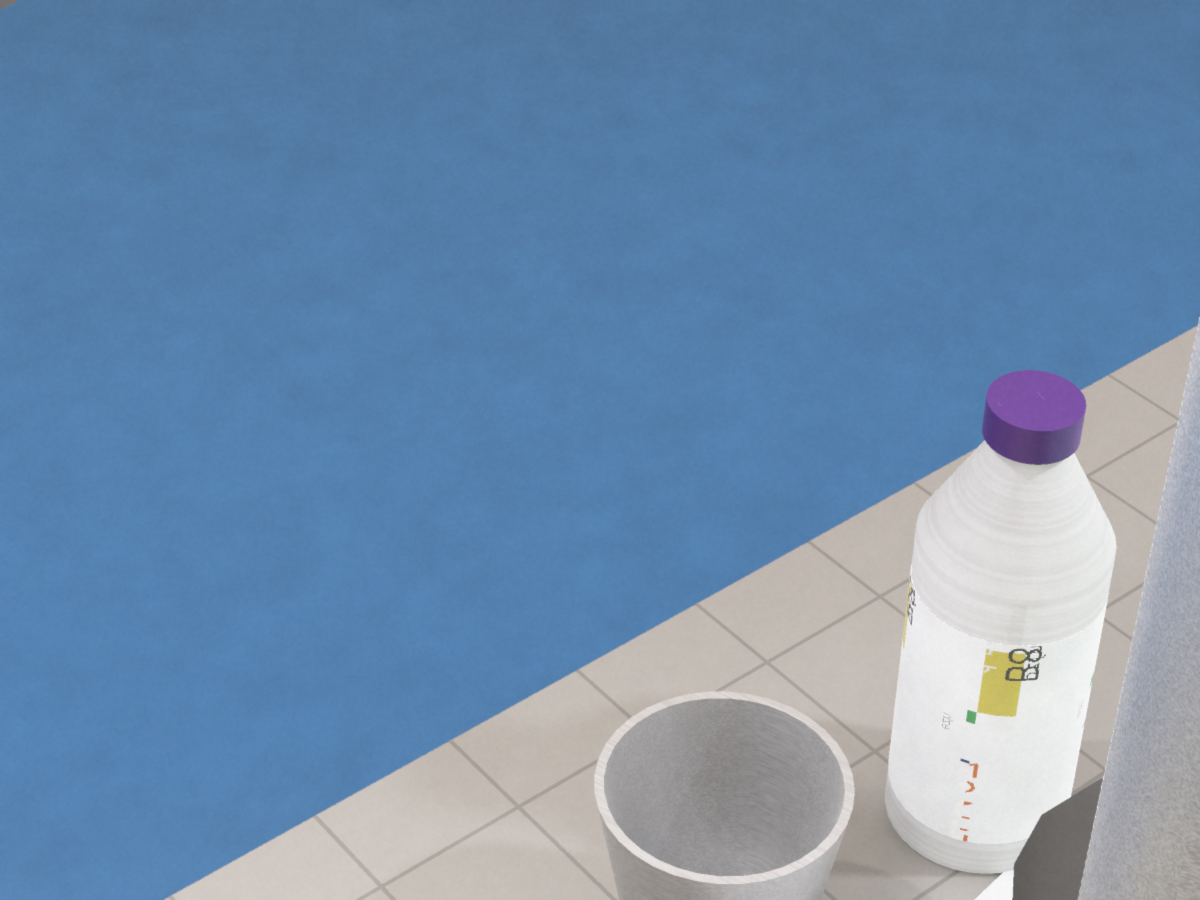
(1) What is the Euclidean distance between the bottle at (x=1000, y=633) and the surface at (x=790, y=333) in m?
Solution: roughly 1.36 m
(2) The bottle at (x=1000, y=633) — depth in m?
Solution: roughly 0.75 m
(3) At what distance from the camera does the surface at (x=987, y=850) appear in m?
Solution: roughly 0.82 m
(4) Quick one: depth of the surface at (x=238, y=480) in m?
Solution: roughly 1.95 m
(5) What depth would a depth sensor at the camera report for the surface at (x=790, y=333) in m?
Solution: roughly 2.11 m
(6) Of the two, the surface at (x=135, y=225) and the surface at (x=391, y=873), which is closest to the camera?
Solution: the surface at (x=391, y=873)
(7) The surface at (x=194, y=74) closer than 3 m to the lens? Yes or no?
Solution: yes
